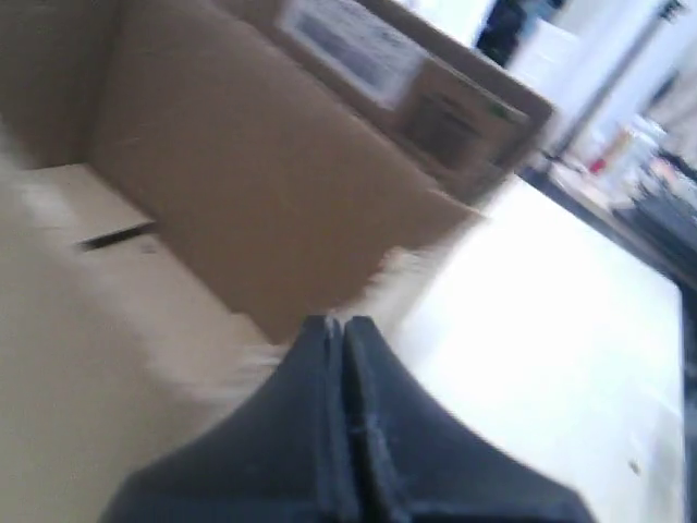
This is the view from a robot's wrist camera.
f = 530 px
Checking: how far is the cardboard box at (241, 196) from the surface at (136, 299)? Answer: 0.10 meters.
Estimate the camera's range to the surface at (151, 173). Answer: 0.42 meters.
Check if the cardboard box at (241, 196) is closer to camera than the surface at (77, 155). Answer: Yes.
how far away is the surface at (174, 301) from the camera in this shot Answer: 0.39 meters.
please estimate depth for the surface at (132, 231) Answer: 0.43 meters.
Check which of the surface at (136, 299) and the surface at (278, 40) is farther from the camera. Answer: The surface at (136, 299).
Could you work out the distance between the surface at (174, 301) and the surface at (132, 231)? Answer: 0.08 meters.
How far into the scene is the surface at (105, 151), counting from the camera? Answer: 0.44 meters.
